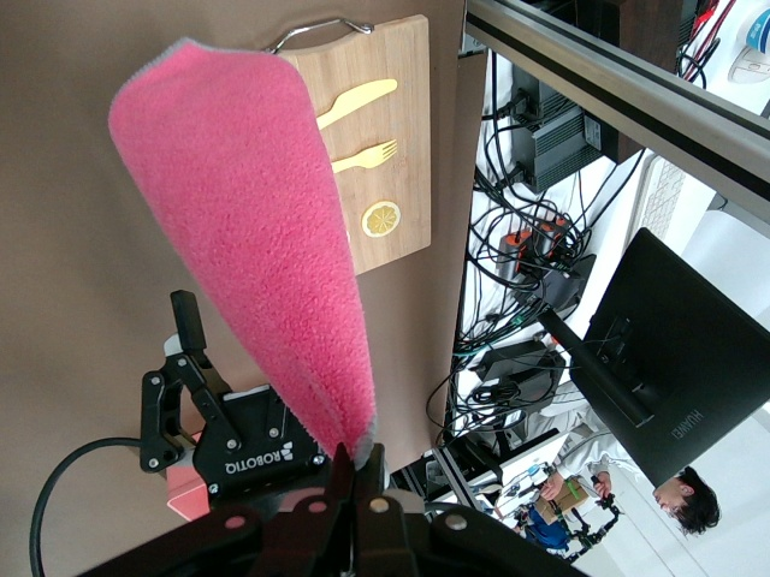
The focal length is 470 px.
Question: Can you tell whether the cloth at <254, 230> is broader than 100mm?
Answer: No

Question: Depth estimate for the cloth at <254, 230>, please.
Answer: 166mm

